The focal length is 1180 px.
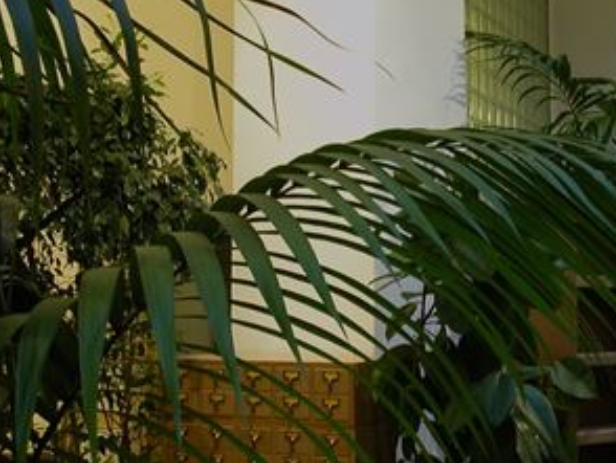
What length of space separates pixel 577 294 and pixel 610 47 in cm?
679

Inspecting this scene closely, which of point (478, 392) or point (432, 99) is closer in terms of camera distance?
point (478, 392)

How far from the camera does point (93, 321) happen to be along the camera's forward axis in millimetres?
802

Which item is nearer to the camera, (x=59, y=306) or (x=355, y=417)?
(x=59, y=306)

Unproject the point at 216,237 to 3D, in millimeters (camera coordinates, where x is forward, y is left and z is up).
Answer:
(1093, 84, -6)

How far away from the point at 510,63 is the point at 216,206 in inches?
233

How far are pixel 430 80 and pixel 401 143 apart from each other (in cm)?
381

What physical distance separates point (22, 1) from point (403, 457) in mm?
3501

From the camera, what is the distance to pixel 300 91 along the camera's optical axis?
4566 millimetres

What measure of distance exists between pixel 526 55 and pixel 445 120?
130 centimetres

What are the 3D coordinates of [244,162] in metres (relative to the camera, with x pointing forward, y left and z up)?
(4.69, 0.25, 0.27)

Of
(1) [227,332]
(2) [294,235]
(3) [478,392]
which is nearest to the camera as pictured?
(1) [227,332]

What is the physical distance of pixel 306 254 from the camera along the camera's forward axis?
2.79ft

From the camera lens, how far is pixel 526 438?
3887 mm

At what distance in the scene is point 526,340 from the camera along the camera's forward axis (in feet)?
3.93

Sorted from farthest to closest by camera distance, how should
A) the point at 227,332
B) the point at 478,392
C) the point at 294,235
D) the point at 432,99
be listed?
the point at 432,99 → the point at 478,392 → the point at 294,235 → the point at 227,332

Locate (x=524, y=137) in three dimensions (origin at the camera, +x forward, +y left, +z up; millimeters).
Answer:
(1215, -226, 98)

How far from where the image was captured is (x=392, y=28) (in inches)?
181

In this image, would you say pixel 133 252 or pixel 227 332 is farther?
pixel 133 252

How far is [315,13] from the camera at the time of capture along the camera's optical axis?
4.54 meters

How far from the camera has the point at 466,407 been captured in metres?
1.07

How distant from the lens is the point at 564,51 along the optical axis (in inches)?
310

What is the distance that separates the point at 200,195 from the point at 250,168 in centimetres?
42
